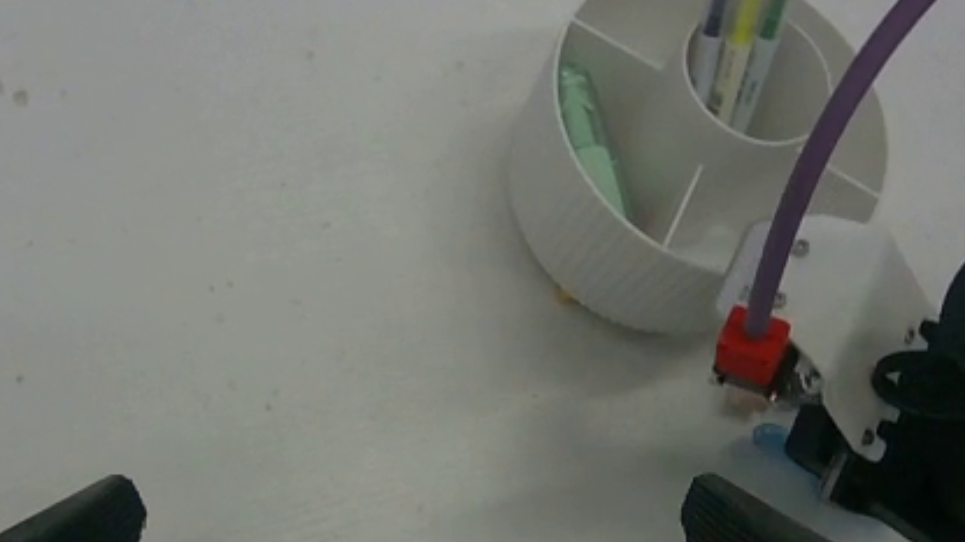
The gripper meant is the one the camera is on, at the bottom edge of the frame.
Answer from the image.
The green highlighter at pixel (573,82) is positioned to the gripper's right.
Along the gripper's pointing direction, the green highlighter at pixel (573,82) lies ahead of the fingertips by 0.258 m.
